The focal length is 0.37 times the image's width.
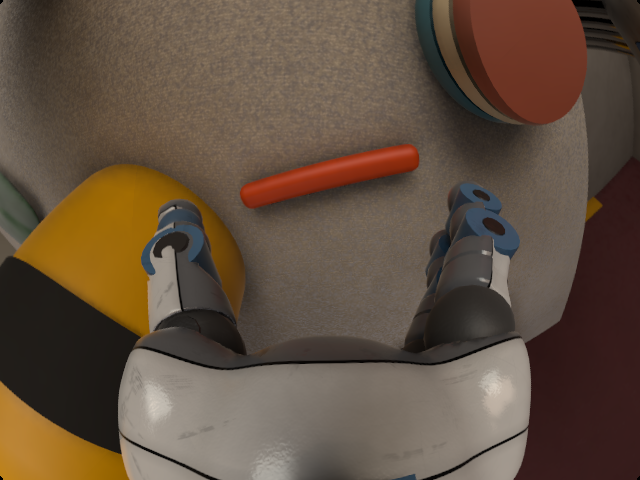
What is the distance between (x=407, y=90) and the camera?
0.145m

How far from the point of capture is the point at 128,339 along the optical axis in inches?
3.69

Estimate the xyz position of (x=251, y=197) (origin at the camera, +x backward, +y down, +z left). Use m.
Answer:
(-0.186, -0.034, 0.055)

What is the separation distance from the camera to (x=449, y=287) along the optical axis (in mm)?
57

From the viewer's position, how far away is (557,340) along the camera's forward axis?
862 mm

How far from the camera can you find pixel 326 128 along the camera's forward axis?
0.548ft

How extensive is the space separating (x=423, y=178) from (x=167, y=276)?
0.202 m

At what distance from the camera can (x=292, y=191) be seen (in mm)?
183

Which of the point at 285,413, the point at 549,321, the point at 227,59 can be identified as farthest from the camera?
the point at 549,321

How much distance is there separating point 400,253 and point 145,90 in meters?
0.296

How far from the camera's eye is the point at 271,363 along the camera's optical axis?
0.112 ft

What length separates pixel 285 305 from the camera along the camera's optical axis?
31.8 cm

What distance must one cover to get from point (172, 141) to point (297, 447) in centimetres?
21.9

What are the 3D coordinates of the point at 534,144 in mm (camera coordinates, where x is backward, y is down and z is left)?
(-159, -97, -217)

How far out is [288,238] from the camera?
0.239 metres

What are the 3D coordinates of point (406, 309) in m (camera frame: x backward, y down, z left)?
(-0.332, 0.104, -0.130)

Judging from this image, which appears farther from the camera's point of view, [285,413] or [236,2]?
[236,2]

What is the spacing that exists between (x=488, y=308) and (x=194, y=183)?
22.5cm

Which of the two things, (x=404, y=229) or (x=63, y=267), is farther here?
(x=404, y=229)

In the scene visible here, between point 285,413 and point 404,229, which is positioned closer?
point 285,413

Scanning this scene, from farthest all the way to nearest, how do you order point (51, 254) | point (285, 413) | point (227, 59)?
1. point (227, 59)
2. point (51, 254)
3. point (285, 413)

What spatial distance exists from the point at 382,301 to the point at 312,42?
1.000ft

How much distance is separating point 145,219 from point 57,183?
0.227 meters
